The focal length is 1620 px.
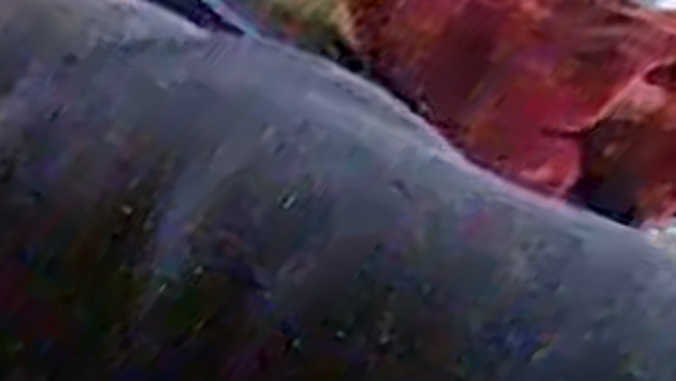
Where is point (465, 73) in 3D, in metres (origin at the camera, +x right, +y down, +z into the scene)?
(0.111, -0.102, 1.437)

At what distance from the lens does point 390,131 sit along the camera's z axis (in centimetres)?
25.0

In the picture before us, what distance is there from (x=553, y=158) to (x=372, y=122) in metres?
1.270

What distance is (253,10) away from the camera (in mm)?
1448

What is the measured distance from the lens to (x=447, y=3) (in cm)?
137.2

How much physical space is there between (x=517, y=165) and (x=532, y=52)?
0.128 m

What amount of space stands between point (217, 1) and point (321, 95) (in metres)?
1.159

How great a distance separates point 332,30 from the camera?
4.713 ft

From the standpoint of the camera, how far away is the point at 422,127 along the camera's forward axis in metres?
0.252

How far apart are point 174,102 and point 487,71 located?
120.4cm

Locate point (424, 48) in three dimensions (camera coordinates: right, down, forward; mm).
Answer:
(75, -122, 1420)

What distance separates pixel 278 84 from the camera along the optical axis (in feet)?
0.791

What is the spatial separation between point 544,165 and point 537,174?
0.014 meters

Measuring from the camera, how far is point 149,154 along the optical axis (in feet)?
0.811

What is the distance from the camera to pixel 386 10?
1384 millimetres

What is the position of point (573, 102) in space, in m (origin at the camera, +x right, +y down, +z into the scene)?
(0.207, -0.077, 1.448)

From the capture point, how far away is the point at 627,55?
4.652 feet
